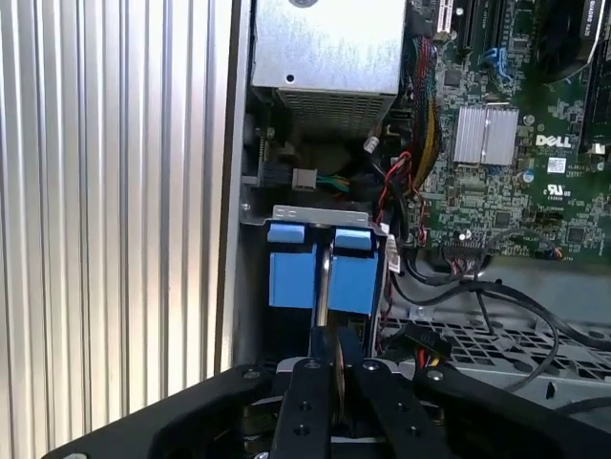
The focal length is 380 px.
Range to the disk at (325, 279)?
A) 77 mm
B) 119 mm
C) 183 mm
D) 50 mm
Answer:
C
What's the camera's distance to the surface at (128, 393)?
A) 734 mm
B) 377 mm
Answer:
B
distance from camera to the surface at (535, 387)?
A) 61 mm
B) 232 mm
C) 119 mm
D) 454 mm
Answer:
B
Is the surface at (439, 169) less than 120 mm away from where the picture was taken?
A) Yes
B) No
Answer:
B
